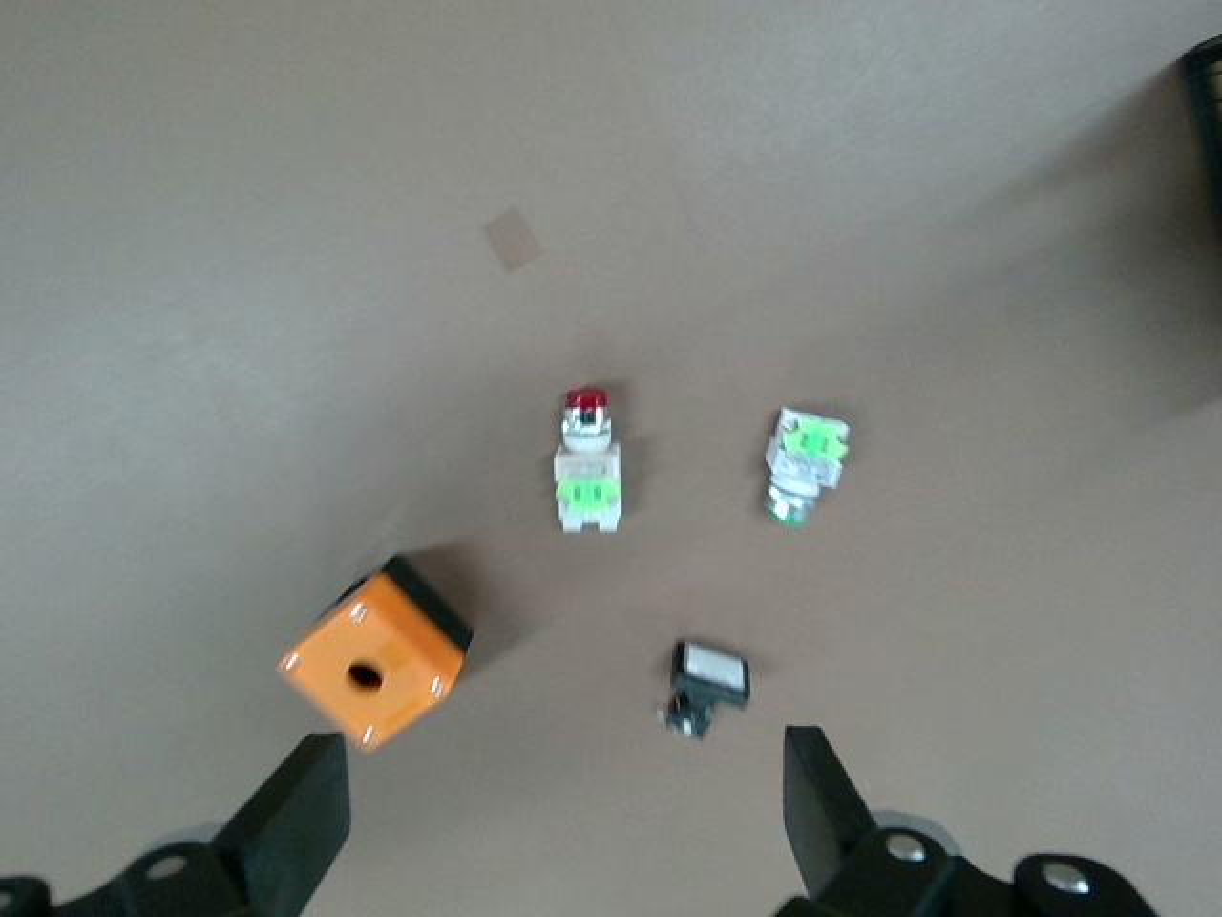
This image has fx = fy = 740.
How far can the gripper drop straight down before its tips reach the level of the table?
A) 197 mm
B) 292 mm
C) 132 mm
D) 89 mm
B
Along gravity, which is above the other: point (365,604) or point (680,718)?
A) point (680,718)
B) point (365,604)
B
